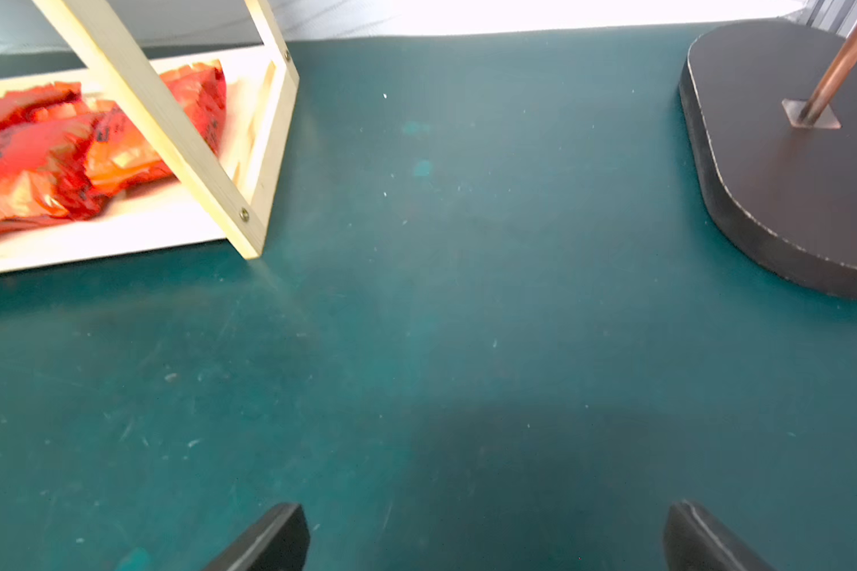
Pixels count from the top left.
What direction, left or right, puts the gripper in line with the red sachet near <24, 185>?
left
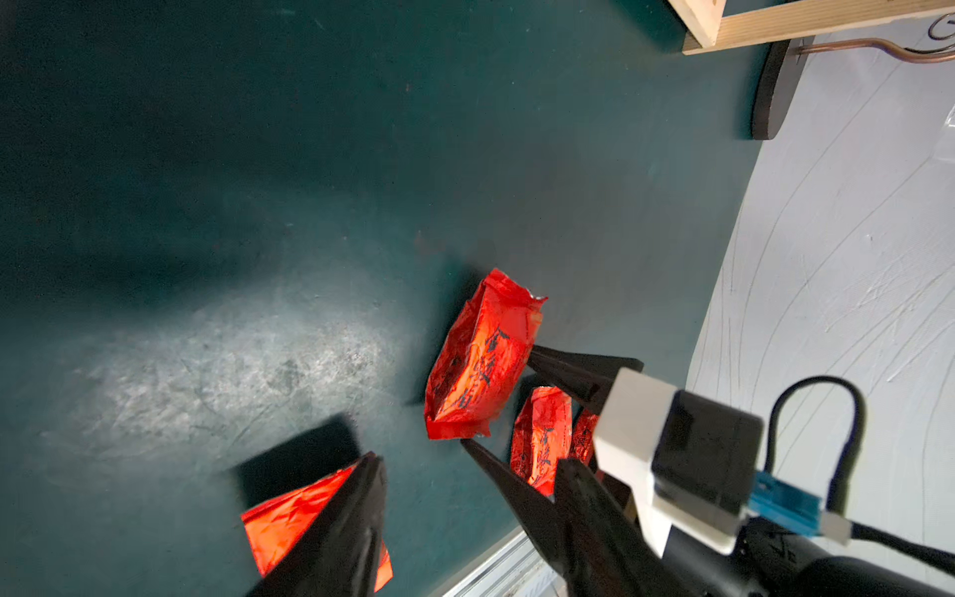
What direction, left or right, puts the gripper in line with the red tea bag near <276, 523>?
left
